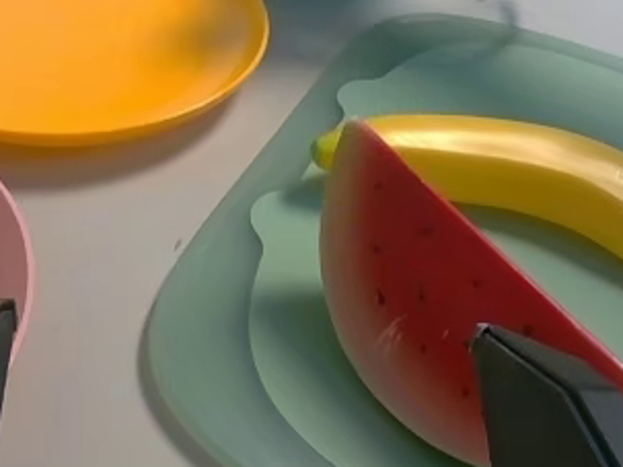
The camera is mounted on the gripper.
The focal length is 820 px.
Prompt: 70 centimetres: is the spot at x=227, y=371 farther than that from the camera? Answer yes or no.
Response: No

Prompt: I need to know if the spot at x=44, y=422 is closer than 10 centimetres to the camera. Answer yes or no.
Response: No

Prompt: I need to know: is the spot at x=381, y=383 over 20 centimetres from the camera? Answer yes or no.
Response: Yes

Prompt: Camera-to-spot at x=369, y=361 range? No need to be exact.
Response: 27 centimetres

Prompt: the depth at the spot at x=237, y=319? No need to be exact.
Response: 30 centimetres

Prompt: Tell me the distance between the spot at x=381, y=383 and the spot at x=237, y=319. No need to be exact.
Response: 6 centimetres

